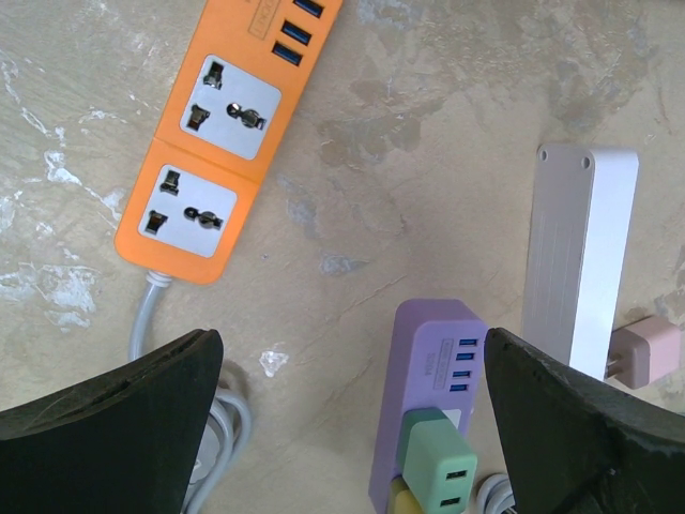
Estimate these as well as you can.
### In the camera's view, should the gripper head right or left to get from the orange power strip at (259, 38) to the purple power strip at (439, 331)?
right

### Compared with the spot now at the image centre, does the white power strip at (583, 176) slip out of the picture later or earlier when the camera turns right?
later

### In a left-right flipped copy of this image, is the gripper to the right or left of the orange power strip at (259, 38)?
left

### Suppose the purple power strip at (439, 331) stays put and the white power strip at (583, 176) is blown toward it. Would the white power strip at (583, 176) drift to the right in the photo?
no

